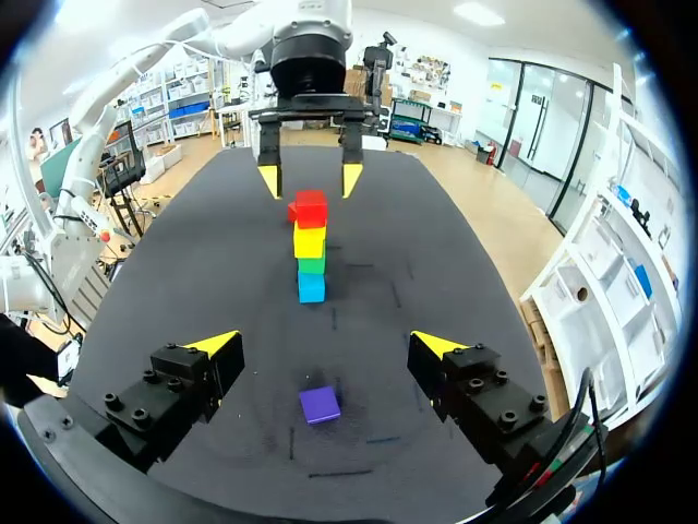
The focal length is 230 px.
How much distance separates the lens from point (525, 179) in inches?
115.14

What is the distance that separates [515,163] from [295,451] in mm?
5021

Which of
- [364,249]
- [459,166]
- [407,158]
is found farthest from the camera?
[459,166]

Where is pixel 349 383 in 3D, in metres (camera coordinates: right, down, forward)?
(0.016, 0.132, 0.210)

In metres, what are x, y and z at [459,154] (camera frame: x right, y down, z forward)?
(2.387, -1.904, 3.617)

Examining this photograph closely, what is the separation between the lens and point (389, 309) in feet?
0.92

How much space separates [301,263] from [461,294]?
23.7 centimetres

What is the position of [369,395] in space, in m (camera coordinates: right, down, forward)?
(0.036, 0.143, 0.201)

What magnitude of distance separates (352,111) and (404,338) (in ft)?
0.85

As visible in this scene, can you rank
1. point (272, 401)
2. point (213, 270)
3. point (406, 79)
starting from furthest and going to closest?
point (406, 79), point (213, 270), point (272, 401)

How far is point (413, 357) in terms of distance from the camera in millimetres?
94

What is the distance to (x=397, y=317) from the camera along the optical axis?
10.73 inches

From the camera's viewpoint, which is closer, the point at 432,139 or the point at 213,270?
the point at 213,270

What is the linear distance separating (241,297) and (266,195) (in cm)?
25.3

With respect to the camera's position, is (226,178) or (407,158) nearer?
(226,178)

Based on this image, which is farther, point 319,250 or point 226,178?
point 226,178

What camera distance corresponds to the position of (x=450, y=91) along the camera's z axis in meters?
3.41

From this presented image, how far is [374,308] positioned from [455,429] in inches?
7.19

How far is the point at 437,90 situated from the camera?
3418mm

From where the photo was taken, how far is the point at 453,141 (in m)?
4.01

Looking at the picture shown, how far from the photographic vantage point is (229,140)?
9.645 ft

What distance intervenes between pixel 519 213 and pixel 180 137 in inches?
231.91

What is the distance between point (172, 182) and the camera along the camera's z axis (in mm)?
2098
